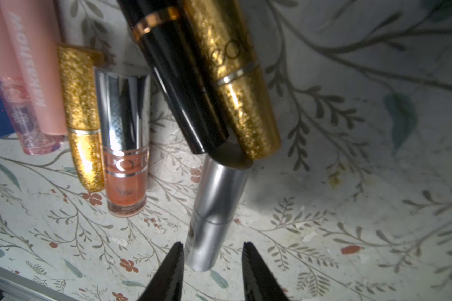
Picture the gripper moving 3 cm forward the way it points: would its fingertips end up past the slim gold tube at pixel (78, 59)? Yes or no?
yes
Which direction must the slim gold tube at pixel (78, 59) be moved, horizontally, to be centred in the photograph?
right
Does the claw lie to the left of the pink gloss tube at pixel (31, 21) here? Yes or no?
no
